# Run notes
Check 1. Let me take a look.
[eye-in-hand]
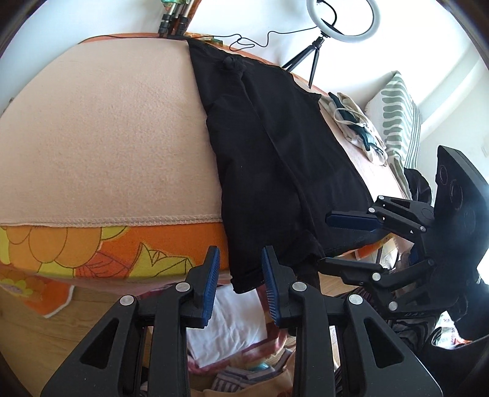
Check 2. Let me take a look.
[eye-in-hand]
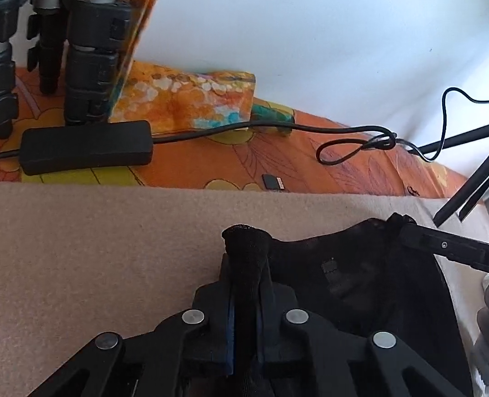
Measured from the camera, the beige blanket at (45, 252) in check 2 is 9 centimeters away.
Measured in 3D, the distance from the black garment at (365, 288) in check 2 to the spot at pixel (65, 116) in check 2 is 20 centimeters.
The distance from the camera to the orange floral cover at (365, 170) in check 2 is 25 centimeters.
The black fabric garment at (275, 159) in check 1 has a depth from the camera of 20 centimeters.
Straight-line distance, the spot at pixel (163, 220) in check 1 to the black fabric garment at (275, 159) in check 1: 13 centimeters.
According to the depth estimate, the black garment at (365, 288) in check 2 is 16 centimeters from the camera.
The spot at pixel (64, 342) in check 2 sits 8 centimeters from the camera.
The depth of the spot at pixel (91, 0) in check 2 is 8 centimeters.
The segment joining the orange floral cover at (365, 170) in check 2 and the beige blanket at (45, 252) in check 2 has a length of 25 centimeters.
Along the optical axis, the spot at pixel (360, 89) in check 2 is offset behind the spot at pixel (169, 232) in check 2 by 11 centimeters.
